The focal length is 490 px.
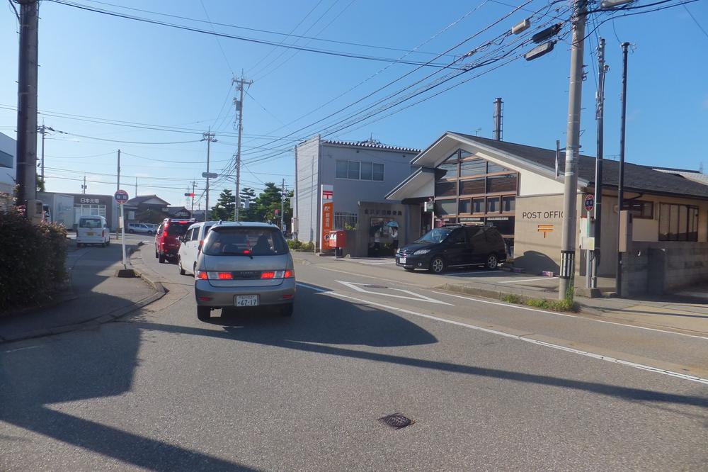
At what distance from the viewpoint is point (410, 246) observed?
18.2m

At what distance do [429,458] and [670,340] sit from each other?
6312 millimetres

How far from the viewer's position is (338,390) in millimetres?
5035

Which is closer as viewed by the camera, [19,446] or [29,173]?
[19,446]

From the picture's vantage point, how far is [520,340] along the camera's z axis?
7.47 metres

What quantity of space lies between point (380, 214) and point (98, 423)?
21.6m

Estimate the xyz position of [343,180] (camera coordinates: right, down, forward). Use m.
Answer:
(-0.63, -3.39, 29.70)

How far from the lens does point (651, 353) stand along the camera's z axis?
23.0ft

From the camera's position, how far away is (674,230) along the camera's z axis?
19.5 metres

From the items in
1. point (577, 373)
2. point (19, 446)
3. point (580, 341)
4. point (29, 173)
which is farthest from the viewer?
point (29, 173)

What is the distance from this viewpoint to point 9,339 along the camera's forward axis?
22.1ft

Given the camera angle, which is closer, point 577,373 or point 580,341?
point 577,373

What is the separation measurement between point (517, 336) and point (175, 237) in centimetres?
1528

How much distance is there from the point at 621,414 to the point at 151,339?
595 centimetres

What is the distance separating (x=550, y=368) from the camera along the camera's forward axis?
5996mm

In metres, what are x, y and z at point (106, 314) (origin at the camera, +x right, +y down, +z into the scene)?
(-4.33, 1.37, 8.51)

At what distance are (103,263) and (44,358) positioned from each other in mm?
13007

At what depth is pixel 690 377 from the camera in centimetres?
579

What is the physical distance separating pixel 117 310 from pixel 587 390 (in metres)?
7.70

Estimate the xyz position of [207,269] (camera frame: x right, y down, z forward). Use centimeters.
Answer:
(-237, 55, 789)

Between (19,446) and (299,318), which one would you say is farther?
(299,318)

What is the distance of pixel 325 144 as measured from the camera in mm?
28953

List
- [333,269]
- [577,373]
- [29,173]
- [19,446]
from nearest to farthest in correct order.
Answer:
1. [19,446]
2. [577,373]
3. [29,173]
4. [333,269]
